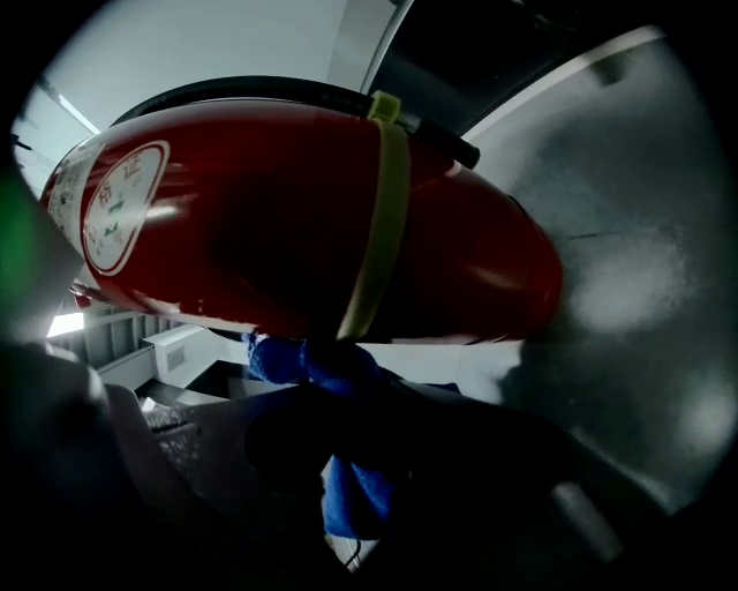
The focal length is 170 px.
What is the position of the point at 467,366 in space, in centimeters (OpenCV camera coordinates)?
(10.5, 7.9, 16.9)

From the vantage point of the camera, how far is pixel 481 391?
0.145 meters

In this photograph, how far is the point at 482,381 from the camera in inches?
5.79

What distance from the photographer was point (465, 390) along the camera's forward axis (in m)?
0.163

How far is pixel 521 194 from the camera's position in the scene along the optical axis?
127 mm

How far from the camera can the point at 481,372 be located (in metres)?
0.151

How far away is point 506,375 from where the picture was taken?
12.5 cm

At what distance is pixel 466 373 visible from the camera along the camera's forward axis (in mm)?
168

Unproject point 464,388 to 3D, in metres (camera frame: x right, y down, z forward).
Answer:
(0.102, 0.103, 0.165)

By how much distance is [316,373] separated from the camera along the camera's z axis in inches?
3.37

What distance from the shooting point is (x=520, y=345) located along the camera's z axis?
12.0 centimetres
